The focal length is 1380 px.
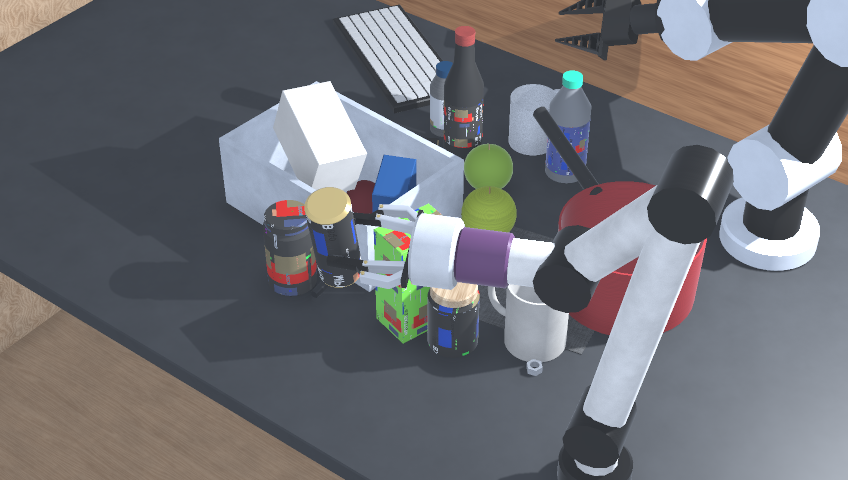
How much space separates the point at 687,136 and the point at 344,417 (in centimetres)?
80.1

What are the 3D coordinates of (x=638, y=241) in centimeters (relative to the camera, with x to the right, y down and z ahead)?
(22.1, 0.2, 141.6)

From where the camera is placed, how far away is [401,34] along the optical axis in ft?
7.945

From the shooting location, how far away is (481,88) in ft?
6.810

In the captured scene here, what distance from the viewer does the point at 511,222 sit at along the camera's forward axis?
1.988 m

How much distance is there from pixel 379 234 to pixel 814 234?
64.8 cm

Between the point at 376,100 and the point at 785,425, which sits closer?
the point at 785,425

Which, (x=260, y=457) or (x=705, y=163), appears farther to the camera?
(x=260, y=457)

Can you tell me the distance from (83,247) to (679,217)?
1.004 m

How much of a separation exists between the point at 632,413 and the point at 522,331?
23.2 cm

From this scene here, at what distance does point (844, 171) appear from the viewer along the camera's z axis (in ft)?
7.149

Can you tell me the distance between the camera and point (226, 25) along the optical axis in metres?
2.476

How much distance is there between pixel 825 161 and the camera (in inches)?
74.57

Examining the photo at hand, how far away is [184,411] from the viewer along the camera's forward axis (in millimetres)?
2598

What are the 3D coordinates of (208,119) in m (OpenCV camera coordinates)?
(-0.353, -0.197, 2.255)

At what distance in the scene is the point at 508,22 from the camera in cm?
244.8

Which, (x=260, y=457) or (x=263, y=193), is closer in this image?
(x=263, y=193)

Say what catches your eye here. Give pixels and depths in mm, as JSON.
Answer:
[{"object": "bottle", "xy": [463, 97], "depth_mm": 2067}, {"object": "can", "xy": [332, 233], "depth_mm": 1553}]
